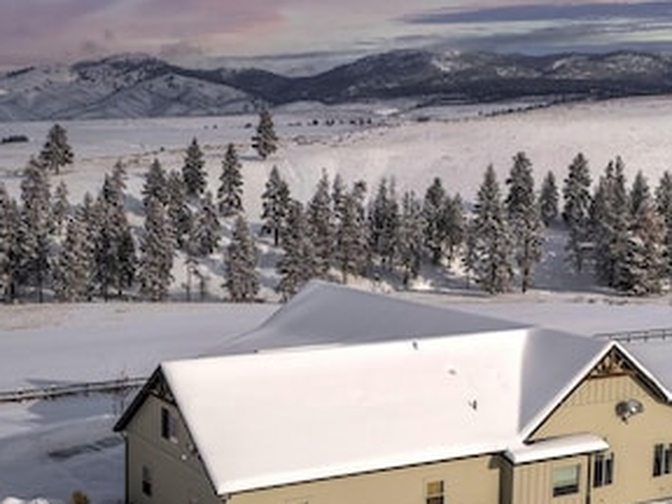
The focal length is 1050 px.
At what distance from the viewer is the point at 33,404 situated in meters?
44.2

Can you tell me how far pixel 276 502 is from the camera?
2538cm

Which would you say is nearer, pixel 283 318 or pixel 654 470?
pixel 654 470

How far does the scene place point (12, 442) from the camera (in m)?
36.3

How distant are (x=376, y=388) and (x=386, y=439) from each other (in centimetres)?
188

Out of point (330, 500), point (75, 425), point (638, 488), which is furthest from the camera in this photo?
point (75, 425)

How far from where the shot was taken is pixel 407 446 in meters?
27.4

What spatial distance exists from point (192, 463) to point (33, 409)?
64.7ft

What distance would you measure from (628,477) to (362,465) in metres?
9.33

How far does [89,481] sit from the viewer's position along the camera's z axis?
105 ft

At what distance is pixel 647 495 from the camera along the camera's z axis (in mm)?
31774

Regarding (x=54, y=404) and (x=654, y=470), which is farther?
(x=54, y=404)

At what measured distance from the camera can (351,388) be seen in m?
28.6

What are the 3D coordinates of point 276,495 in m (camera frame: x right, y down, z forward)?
(-1.46, 5.97, 25.35)

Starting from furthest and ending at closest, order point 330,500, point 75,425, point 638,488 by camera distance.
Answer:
point 75,425 > point 638,488 > point 330,500

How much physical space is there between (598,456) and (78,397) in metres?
24.2

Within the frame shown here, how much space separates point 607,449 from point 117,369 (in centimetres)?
2867

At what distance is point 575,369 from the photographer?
30.3 metres

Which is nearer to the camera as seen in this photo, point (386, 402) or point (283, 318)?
point (386, 402)

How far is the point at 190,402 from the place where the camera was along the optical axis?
26.6 m

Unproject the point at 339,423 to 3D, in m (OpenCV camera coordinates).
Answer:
(0.08, 4.51, 27.41)

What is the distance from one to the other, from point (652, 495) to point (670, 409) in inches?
103

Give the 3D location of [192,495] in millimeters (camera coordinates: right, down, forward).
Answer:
(-3629, 6179, 26046)
